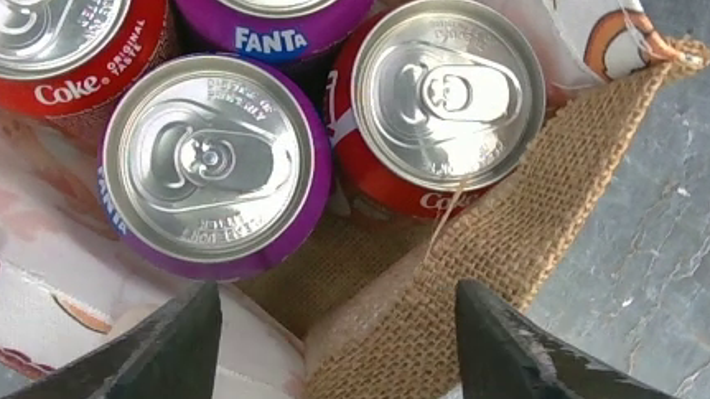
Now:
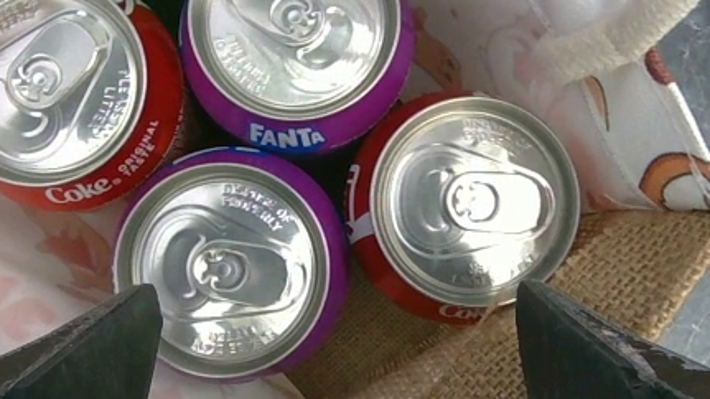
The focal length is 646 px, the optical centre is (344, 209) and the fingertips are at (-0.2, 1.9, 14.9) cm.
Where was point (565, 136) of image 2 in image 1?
[522, 28]
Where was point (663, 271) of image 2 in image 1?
[609, 124]
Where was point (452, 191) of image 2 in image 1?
[427, 84]
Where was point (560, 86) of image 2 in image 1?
out of view
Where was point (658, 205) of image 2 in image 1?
[601, 77]
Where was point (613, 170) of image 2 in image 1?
[561, 50]
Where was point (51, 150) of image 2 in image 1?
[40, 47]
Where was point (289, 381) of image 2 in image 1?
[271, 316]
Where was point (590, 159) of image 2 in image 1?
[542, 45]
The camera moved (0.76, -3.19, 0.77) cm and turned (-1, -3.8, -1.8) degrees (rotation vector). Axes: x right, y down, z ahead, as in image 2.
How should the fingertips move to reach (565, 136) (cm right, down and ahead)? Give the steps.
Match in image 1: (522, 28)
Lens distortion: small
Corrected for the turn = (522, 28) rotated by (1, 3.8, 1.8) degrees = (576, 18)
Parallax in y = 18 - 136 = -118 px
Pixels from centre = 18 - 209 = -191 px
Depth = (focal length * move down - pixels from centre * move ahead) / parallax = (646 * (-3.19) - (-191) * 0.77) / (-118) = (-2060.74 - (-147.07)) / (-118) = -1913.67 / (-118) = 16.2 cm
Right of the camera = (x - centre x) * depth / focal length = (565 - 344) * 16.2 / 646 = 5.5 cm
Down from the camera = (y - centre y) * depth / focal length = (136 - 209) * 16.2 / 646 = -1.8 cm
From the fingertips = (right, down, depth) - fingertips = (5.5, -1.8, 16.2) - (-0.2, 1.9, 14.9) = (5.7, -3.7, 1.3) cm
Between the fingers? no
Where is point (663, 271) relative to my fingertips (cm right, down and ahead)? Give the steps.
Match in image 1: (609, 124)
Lens distortion: small
Corrected for the turn = (609, 124) rotated by (1, 3.8, 1.8) degrees = (664, 119)
Parallax in y = 119 - 271 = -152 px
Pixels from centre = 119 - 209 = -90 px
Depth = (focal length * move down - pixels from centre * move ahead) / parallax = (646 * (-3.19) - (-90) * 0.77) / (-152) = (-2060.74 - (-69.3)) / (-152) = -1991.44 / (-152) = 13.1 cm
Right of the camera = (x - centre x) * depth / focal length = (663 - 344) * 13.1 / 646 = 6.5 cm
Down from the camera = (y - centre y) * depth / focal length = (271 - 209) * 13.1 / 646 = 1.3 cm
From the fingertips = (right, down, depth) - fingertips = (6.5, 1.3, 13.1) - (-0.2, 1.9, 14.9) = (6.7, -0.6, -1.8) cm
Between the fingers? no
